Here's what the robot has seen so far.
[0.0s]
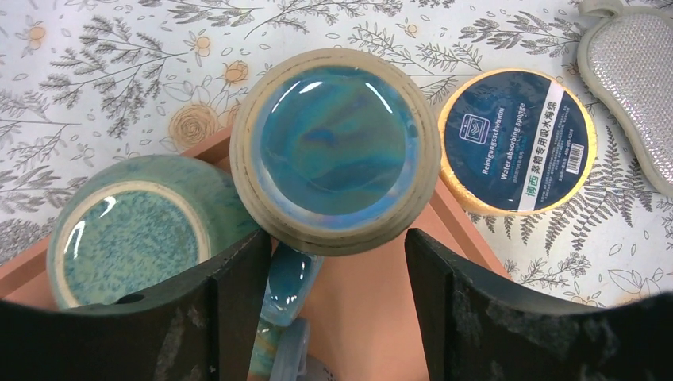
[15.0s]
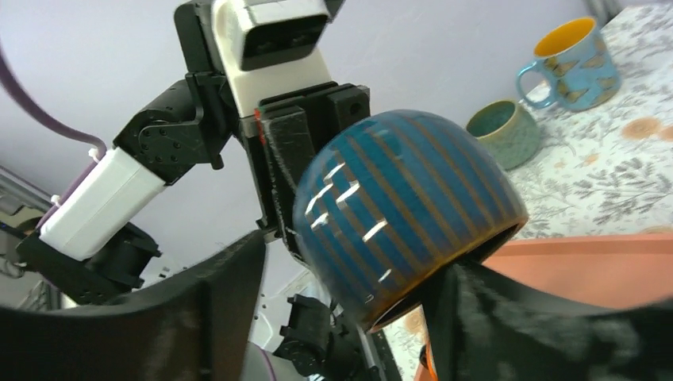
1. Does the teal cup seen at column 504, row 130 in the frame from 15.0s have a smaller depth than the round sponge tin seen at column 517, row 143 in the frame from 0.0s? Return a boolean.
false
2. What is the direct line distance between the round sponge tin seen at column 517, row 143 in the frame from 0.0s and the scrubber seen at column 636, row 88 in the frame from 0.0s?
11.2 cm
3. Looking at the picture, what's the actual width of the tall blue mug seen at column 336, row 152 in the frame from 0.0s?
8.2 cm
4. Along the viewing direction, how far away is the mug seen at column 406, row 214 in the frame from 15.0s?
10.3 cm
